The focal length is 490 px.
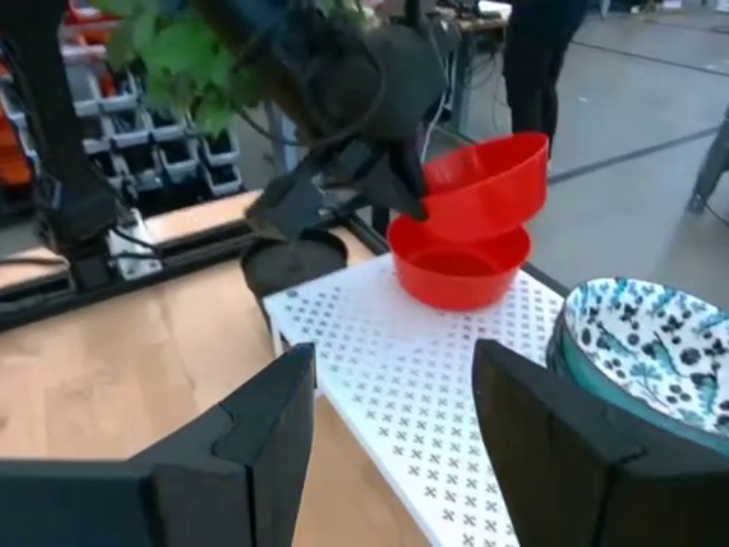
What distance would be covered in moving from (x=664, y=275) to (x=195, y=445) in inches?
90.46

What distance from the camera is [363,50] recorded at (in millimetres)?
255

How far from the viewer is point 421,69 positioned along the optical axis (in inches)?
10.20

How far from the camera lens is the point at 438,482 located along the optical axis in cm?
28.4

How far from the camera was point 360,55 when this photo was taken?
0.845 ft

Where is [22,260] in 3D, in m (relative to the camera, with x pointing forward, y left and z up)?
(0.703, 0.507, 0.019)

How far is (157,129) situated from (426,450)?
2.133 m

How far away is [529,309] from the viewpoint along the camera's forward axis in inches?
16.20

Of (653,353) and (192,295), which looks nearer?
(653,353)

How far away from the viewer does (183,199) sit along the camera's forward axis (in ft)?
7.509

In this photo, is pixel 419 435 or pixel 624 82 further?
pixel 624 82

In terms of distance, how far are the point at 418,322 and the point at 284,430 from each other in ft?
1.082

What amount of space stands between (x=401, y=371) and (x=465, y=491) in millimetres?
97

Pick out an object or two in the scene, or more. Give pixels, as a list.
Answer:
- red mini bowl [485, 167]

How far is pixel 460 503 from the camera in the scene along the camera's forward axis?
0.900 ft

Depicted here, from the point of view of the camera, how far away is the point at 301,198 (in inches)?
11.03

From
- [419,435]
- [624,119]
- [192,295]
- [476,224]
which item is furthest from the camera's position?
[624,119]

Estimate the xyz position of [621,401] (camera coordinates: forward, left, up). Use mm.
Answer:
(246, -126, -63)
